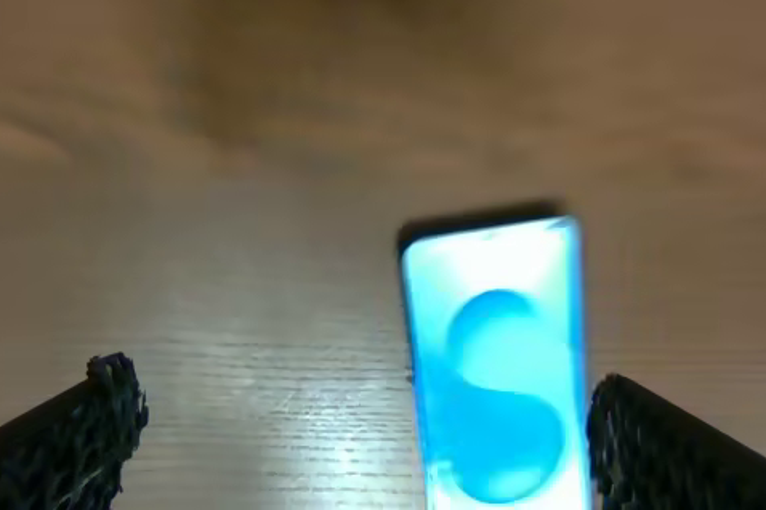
The left/right gap between the gripper fingers and the phone at (494,366) measures 2 in right.
The remaining forward travel before the fingers are even with the phone at (494,366) is 4 in.
